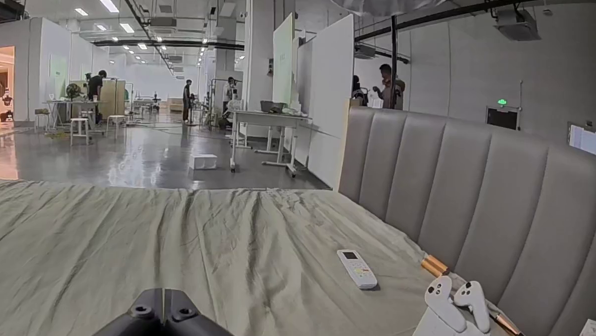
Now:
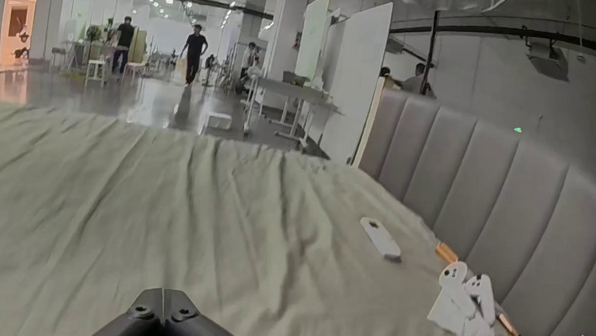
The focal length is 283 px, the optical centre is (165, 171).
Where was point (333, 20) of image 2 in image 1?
[301, 41]
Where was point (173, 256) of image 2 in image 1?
hidden
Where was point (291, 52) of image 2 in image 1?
[266, 79]
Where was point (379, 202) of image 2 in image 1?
[359, 226]
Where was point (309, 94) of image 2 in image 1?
[288, 119]
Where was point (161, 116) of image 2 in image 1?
[151, 164]
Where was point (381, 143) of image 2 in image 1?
[356, 163]
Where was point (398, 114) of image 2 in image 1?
[367, 132]
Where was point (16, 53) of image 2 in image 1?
[1, 117]
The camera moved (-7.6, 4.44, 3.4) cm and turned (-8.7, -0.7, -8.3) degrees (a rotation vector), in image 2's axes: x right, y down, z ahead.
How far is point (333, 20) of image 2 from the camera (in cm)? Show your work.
Match in image 1: (301, 41)
Lens distortion: too large to triangulate
Estimated depth ≈ 336.3 cm
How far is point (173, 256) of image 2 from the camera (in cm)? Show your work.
Match in image 1: hidden, so can't triangulate
Estimated depth ≈ 37.3 cm
